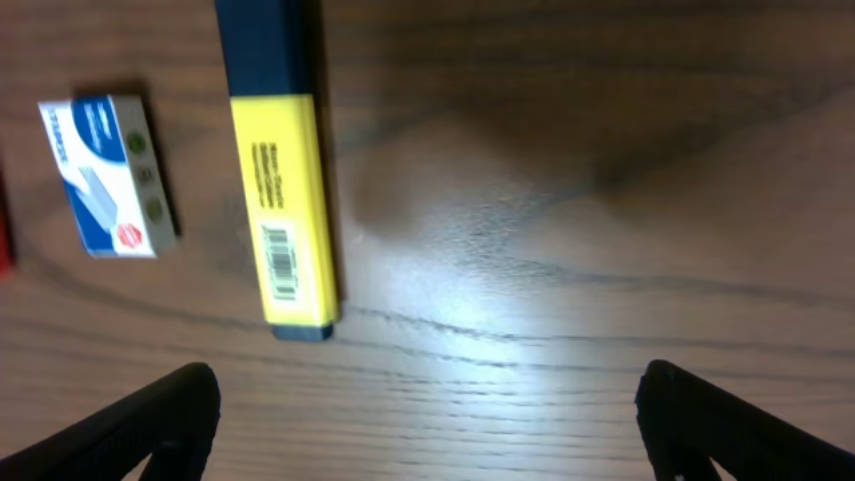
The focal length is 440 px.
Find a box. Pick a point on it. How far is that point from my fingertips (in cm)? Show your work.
Where the fingertips would meet: pixel (422, 398), depth ≈ 9.5 cm
Box: pixel (99, 138), depth ≈ 13.8 cm
Ahead = object depth - fingertip depth = 13.8 - 9.5 = 4.3 cm
Right of the fingertips ≈ -10.4 cm
Down from the fingertips ≈ -6.7 cm
Total distance = √(ahead² + right² + down²) = √(4.3² + (-10.4)² + (-6.7)²) = 13.1 cm
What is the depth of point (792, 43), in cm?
11.4
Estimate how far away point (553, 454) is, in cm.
16.3
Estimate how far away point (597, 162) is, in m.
0.13
